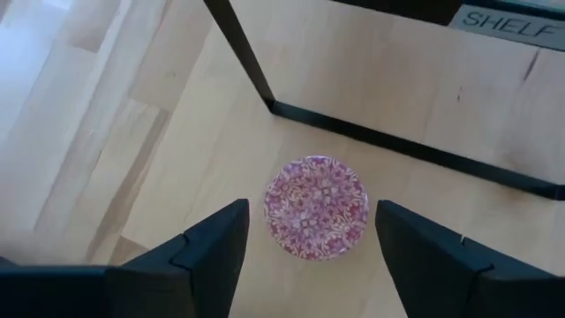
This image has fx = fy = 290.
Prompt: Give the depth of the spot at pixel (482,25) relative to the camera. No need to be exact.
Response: 73 millimetres

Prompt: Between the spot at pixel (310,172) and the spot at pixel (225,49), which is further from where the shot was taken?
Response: the spot at pixel (225,49)

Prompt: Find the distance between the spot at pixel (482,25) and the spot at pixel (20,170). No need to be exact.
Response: 338 millimetres

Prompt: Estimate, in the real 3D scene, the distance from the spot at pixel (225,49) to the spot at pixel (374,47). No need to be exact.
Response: 120 millimetres

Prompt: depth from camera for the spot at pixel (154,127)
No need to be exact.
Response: 236 millimetres

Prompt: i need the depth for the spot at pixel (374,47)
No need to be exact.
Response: 219 millimetres

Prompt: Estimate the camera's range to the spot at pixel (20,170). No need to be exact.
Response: 250 millimetres

